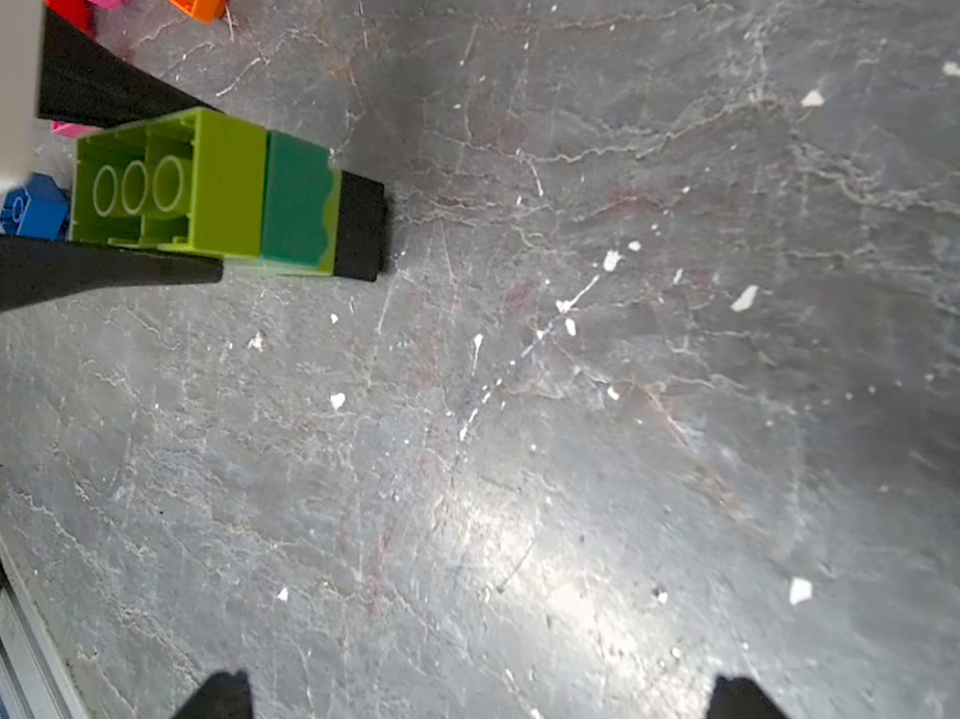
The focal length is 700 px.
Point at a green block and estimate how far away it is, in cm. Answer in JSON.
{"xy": [167, 177], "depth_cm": 18.4}
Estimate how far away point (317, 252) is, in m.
0.211
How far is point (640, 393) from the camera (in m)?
0.181
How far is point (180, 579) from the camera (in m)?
0.297
